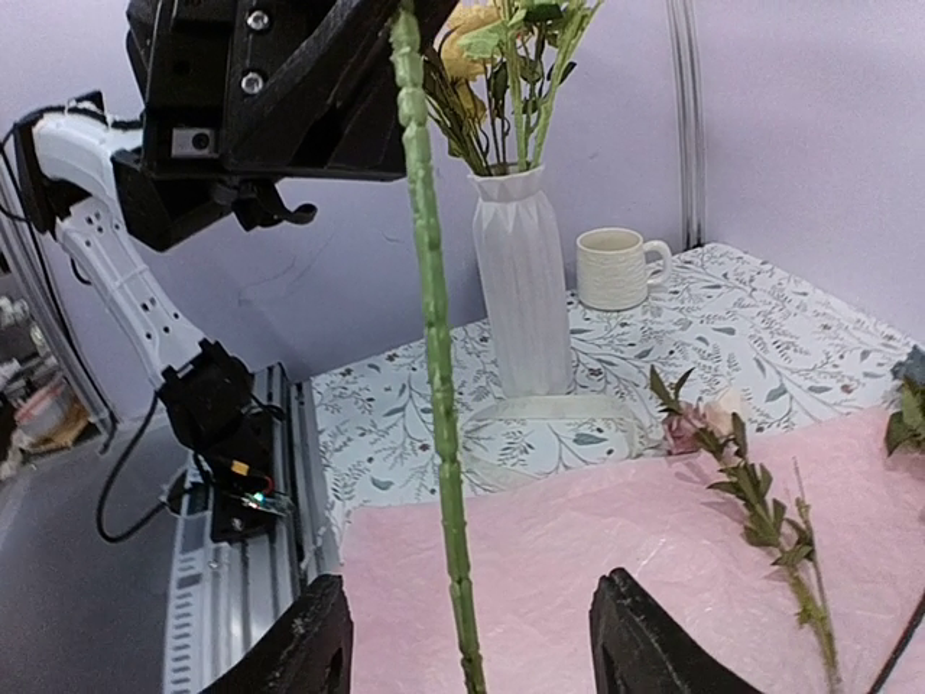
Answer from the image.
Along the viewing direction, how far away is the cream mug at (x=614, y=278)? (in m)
0.615 metres
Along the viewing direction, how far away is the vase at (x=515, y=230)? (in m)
0.412 metres
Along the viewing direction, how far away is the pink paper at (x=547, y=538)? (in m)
0.363 metres
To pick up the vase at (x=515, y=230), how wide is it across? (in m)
0.076 metres
